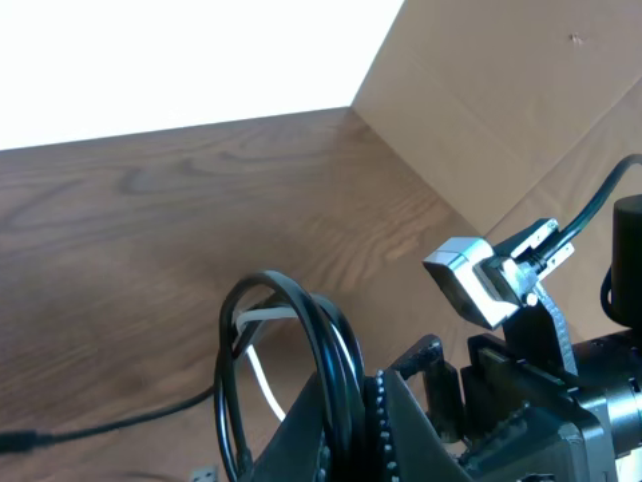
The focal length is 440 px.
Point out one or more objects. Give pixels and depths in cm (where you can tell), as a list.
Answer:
- black cable [327, 351]
- cardboard wall [530, 109]: 71.5 cm
- white cable [261, 376]

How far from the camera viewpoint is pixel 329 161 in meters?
0.795

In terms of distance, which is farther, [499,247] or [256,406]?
[256,406]

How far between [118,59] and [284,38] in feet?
0.839

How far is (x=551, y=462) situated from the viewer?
0.145 metres

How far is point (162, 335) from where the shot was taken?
1.488 feet

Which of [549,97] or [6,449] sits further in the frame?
[549,97]

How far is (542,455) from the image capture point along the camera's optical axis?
146 mm

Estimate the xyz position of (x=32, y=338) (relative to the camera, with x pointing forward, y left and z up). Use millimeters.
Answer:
(403, 253, -86)

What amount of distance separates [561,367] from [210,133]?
0.621 meters

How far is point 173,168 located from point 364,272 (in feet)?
1.002

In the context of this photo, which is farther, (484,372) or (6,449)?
(6,449)

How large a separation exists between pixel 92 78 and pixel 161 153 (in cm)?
12.5

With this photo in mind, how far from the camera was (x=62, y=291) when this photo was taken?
0.441 m

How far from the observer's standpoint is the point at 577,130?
677 millimetres

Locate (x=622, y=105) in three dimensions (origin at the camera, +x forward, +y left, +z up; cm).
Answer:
(62.3, -46.2, 20.8)

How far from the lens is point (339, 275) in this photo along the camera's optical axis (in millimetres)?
617

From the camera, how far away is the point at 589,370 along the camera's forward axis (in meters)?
0.202
